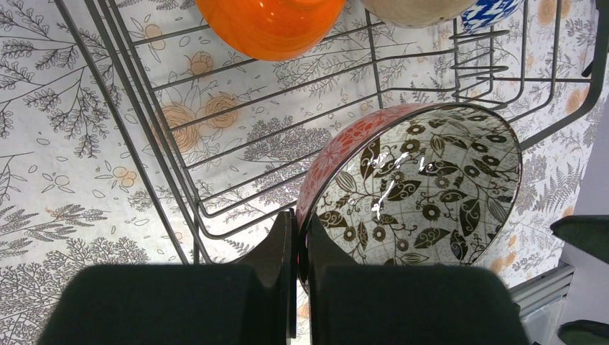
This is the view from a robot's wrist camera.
Point <400, 55> appears at a camera distance of 32.4 cm.
Point <48, 136> appears at a camera distance of 21.0 cm.
Point <544, 121> appears at a camera distance of 48.1 cm.
Point <179, 162> appears at a camera distance of 25.4 cm.
Point <288, 39> appears at a camera distance of 21.4 cm.
Point <329, 82> appears at a camera distance of 29.6 cm.
